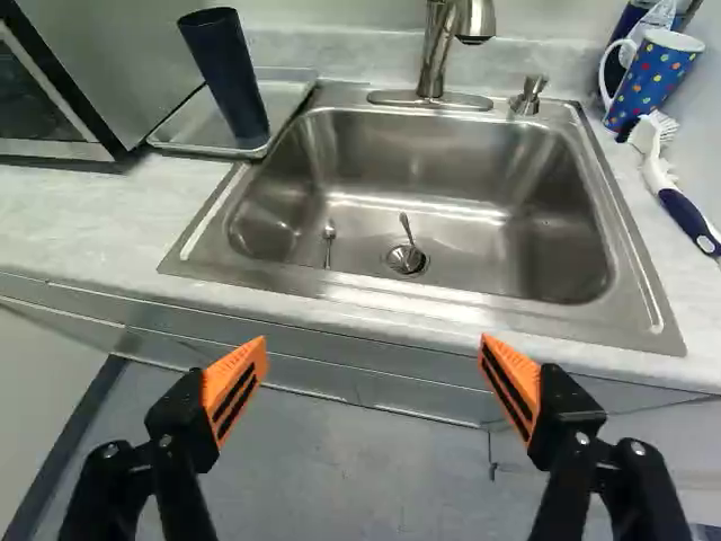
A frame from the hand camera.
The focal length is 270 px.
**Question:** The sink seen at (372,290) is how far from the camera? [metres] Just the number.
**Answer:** 0.328

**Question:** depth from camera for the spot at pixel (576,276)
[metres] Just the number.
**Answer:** 0.397

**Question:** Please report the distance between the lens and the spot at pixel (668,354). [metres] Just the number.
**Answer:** 0.278

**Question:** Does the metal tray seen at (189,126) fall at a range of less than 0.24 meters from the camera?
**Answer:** No.

